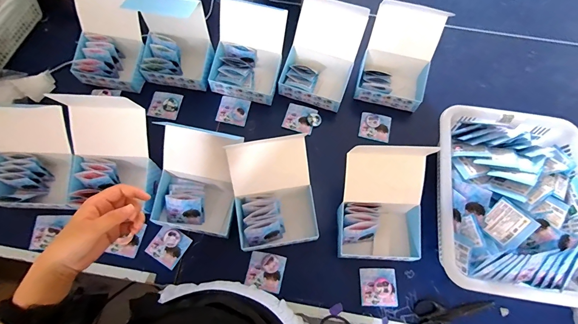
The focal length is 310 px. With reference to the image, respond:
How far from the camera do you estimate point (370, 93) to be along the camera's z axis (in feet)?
2.324

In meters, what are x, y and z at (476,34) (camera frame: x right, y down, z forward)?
(0.495, -0.336, 0.826)

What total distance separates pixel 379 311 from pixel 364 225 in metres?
0.167

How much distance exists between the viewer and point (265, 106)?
74.3 centimetres

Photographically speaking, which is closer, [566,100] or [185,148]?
[185,148]

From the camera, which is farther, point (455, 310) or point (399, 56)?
point (399, 56)

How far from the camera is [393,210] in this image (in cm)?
65.3

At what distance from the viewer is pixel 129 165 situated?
2.116 ft

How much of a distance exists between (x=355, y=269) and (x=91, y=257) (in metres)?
0.447

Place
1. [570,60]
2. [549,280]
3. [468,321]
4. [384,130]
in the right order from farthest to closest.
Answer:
[570,60] > [384,130] > [468,321] > [549,280]

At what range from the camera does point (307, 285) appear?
1.995 ft

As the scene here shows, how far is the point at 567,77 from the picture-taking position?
80.0 cm

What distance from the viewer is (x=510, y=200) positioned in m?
0.537

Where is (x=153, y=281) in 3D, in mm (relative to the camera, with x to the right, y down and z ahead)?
(-263, 232, 606)

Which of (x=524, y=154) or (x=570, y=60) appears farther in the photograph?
(x=570, y=60)

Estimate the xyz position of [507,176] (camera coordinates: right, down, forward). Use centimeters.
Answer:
(38.9, 2.5, 55.7)

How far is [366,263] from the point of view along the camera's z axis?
615mm

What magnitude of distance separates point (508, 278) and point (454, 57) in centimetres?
53.8

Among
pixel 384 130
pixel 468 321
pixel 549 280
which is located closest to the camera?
pixel 549 280

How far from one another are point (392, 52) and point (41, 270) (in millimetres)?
736

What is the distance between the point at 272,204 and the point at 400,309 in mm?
314

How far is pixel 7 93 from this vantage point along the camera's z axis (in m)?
0.709

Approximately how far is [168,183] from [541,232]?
2.262ft
